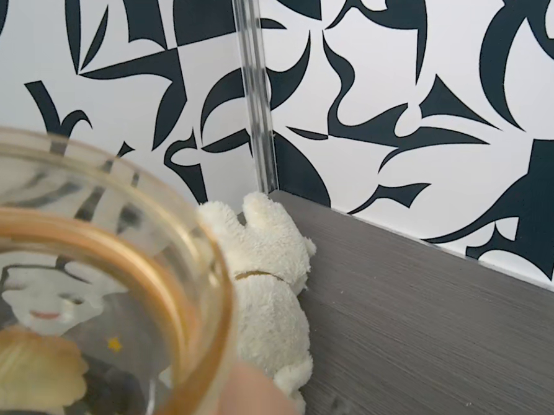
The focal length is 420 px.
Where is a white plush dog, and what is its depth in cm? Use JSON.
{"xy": [268, 253], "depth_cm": 50.9}
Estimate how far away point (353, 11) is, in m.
0.628
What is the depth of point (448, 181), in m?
0.631
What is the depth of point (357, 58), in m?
0.654
